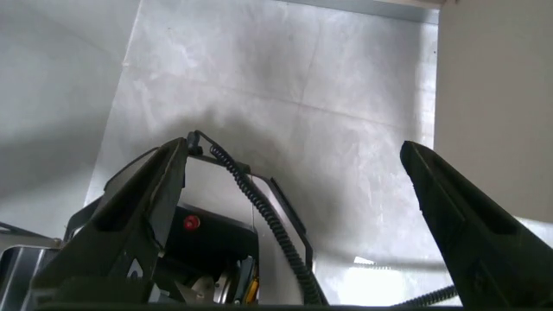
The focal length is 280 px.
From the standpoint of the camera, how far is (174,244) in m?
0.545

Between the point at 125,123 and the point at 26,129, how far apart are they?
0.244 metres

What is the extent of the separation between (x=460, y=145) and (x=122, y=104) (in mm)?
903

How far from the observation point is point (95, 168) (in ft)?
2.896

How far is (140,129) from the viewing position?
86.2 centimetres

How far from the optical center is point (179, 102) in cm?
83.9

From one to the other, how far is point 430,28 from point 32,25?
0.934 metres

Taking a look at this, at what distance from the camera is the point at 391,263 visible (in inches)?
27.95

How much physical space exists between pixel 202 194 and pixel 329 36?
0.532 m

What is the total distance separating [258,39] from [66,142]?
0.607m

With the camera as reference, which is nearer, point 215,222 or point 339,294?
point 215,222

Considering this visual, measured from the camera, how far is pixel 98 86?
2.681 ft

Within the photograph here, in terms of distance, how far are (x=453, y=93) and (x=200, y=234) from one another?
561 mm

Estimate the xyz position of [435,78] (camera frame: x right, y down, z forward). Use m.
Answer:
(0.400, -0.193, 0.706)

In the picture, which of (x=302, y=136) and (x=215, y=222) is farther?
(x=302, y=136)

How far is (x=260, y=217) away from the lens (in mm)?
512

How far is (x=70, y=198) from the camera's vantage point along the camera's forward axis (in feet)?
2.733

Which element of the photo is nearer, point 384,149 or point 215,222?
point 215,222

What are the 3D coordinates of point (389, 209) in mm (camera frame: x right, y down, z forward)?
(288, 139, 717)

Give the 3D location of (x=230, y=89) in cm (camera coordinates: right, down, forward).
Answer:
(-13.1, -18.8, 80.9)

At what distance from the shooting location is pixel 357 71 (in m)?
0.742
